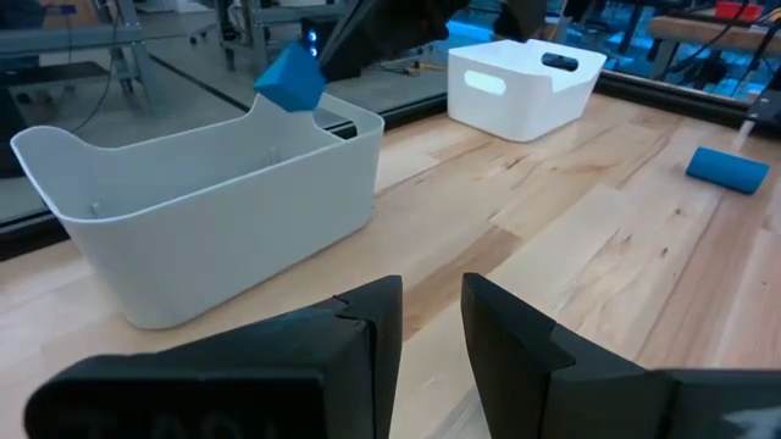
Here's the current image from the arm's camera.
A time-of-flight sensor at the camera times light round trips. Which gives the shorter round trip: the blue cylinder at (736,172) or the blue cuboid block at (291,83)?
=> The blue cuboid block
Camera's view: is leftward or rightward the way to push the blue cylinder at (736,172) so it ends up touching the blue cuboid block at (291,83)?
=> Leftward
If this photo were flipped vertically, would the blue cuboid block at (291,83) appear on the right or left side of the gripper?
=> Left
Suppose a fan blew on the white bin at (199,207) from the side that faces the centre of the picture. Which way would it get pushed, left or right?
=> Left
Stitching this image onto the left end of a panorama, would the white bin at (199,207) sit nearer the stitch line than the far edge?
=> No
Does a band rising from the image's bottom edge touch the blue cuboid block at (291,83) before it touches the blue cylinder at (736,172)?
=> No
